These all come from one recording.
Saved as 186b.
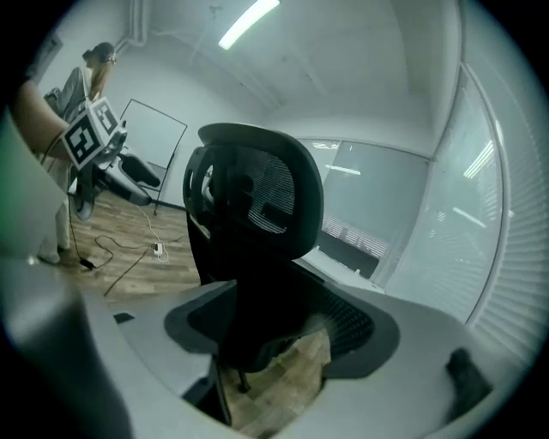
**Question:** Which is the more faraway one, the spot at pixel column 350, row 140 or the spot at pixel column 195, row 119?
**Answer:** the spot at pixel column 195, row 119

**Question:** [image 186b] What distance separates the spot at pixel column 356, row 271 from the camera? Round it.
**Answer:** 1.3 m

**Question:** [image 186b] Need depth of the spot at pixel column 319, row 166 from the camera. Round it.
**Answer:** 1.9 m

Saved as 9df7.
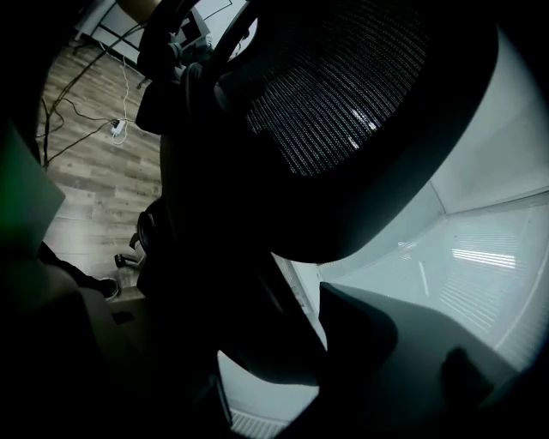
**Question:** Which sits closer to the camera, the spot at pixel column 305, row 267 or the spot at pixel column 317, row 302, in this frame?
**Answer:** the spot at pixel column 317, row 302

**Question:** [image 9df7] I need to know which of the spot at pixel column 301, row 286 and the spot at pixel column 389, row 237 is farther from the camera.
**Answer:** the spot at pixel column 389, row 237

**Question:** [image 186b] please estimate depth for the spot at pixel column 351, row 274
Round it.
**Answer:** 1.2 m

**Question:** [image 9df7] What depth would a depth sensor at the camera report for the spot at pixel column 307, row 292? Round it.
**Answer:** 0.7 m

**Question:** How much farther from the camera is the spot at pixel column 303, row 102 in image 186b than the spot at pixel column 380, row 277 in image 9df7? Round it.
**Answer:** 1.6 m

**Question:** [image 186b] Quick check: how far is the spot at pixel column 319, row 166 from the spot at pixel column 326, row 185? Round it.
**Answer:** 0.4 m

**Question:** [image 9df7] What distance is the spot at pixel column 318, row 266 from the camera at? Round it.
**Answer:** 1.3 m

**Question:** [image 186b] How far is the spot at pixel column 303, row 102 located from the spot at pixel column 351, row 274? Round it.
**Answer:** 3.5 m

